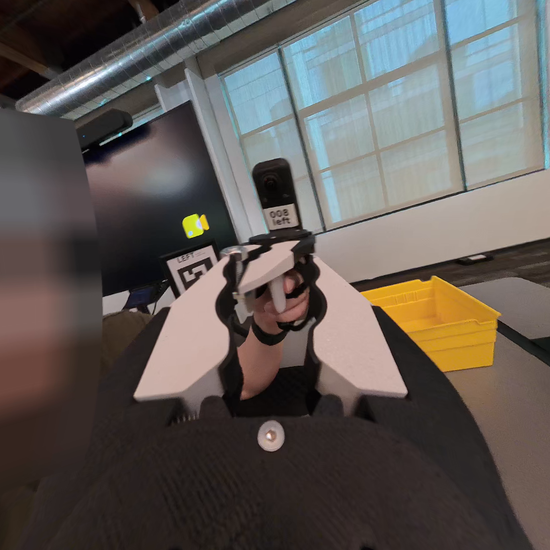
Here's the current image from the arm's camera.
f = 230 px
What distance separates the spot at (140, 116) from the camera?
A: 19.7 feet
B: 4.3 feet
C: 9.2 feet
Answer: C
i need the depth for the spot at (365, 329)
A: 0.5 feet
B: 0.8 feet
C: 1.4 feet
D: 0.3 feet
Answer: D
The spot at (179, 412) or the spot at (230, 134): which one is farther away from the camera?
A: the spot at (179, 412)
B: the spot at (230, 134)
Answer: B
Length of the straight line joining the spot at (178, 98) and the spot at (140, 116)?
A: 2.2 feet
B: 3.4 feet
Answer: A
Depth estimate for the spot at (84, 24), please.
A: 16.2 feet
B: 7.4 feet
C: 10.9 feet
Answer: B
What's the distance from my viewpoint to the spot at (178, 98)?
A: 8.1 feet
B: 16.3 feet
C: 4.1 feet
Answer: A
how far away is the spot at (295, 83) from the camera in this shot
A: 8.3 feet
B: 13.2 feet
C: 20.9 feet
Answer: A
